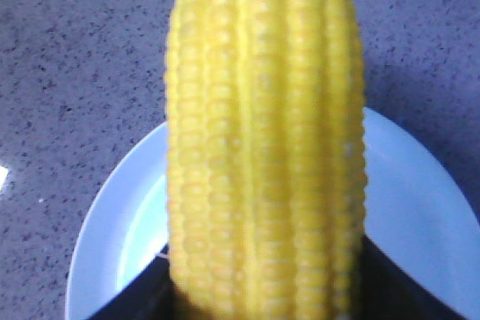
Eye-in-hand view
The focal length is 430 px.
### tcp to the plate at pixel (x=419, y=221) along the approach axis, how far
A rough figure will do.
roughly 7 cm

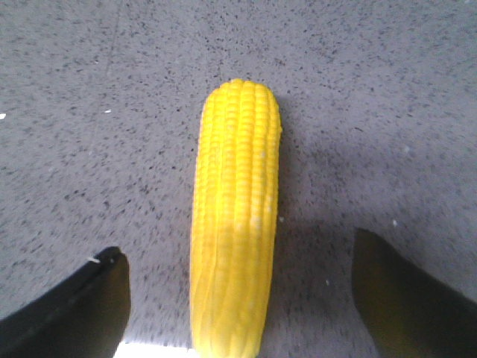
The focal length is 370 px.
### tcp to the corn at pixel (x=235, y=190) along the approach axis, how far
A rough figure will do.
roughly 9 cm

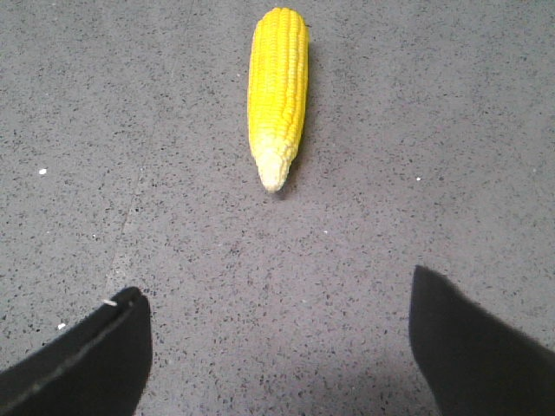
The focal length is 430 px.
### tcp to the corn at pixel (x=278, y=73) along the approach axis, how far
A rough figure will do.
roughly 25 cm

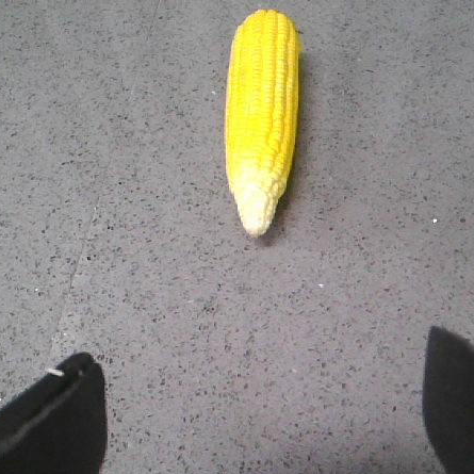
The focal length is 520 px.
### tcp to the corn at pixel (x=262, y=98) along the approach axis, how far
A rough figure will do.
roughly 25 cm

